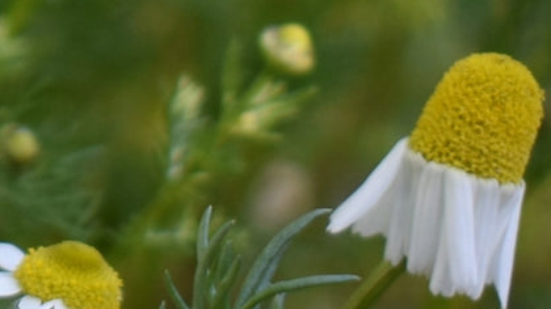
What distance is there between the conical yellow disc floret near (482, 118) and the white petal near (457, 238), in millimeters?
8 mm

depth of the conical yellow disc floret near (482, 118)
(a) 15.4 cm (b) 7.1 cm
(a)

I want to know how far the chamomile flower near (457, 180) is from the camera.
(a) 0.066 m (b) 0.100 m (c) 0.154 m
(c)

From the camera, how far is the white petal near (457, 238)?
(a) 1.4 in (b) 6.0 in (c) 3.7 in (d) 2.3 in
(b)

